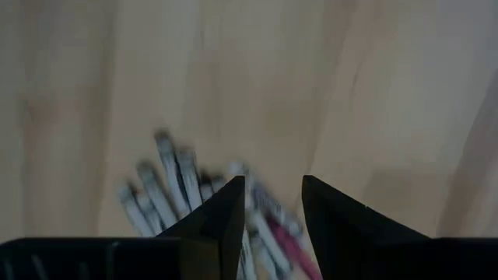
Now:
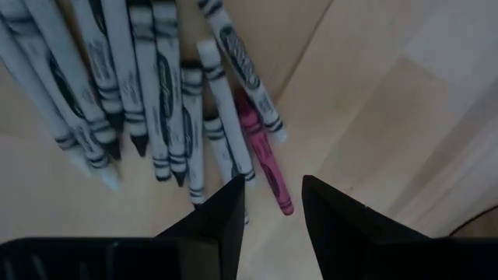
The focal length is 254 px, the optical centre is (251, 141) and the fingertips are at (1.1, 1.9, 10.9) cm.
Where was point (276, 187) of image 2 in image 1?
[313, 278]
